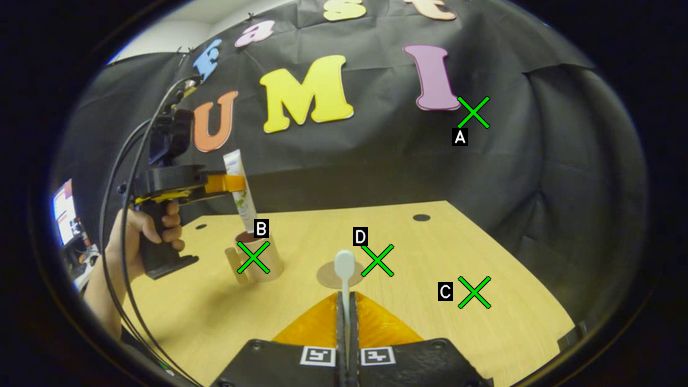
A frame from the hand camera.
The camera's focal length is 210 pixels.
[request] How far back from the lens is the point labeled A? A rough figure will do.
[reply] Around 0.51 metres.
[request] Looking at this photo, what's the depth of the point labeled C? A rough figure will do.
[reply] Around 0.21 metres.
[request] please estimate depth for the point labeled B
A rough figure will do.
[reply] Around 0.29 metres.
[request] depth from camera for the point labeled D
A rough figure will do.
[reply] Around 0.35 metres.
